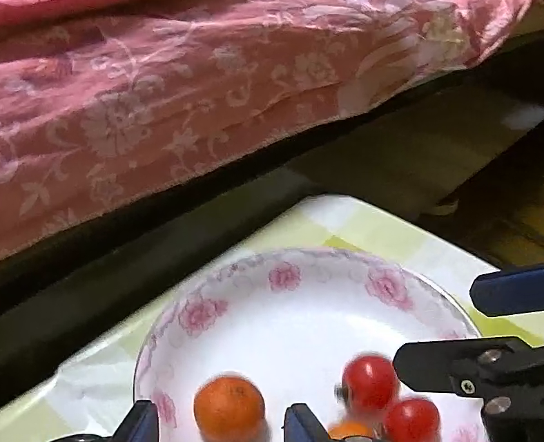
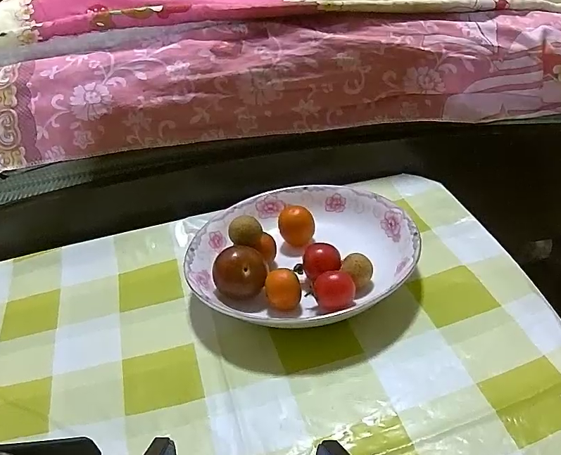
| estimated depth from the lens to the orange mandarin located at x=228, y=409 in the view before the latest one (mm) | 224 |
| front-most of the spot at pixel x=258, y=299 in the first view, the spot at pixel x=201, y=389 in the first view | spot at pixel x=201, y=389 in the first view |
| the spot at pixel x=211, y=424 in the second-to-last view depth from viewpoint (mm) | 223 |
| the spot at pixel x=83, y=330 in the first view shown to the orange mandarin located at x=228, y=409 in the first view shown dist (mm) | 118 |
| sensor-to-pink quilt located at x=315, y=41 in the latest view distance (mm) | 488 |
